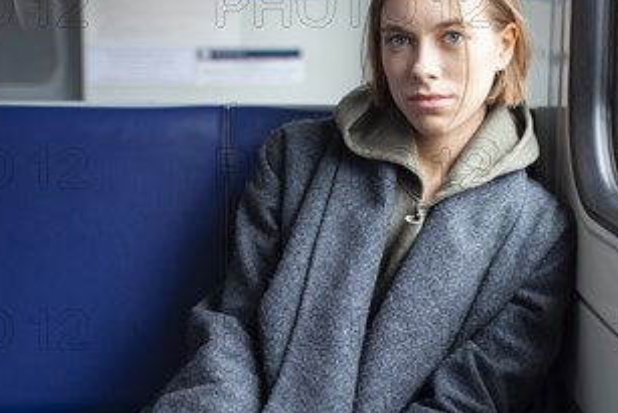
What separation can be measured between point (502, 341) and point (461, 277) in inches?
4.3

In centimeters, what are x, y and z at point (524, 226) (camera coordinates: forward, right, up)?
(156, 32, -3)

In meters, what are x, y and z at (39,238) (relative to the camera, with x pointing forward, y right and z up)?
(1.83, -0.45, -0.05)

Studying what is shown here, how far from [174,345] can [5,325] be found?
0.93 ft

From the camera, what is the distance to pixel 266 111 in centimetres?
184

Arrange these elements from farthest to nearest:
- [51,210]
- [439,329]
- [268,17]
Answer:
[268,17]
[51,210]
[439,329]

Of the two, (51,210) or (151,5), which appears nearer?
(51,210)

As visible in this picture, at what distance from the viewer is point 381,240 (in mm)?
1531

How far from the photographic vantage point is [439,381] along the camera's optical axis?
146cm

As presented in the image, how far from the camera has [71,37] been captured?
3.53 m

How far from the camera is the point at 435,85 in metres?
1.53

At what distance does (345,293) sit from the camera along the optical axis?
149cm

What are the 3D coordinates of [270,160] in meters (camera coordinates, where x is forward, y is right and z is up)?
(1.69, -0.06, 0.07)

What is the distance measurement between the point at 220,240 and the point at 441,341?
0.48m

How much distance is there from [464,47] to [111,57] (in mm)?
2161

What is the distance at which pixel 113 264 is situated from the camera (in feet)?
5.98

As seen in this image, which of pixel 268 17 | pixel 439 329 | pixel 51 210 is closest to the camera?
pixel 439 329

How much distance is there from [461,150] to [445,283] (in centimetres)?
23

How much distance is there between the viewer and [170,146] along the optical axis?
1.82 metres

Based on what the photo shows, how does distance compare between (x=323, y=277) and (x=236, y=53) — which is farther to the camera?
(x=236, y=53)

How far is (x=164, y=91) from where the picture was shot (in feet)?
11.5

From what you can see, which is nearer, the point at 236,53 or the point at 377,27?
the point at 377,27

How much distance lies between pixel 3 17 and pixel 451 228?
2464 mm
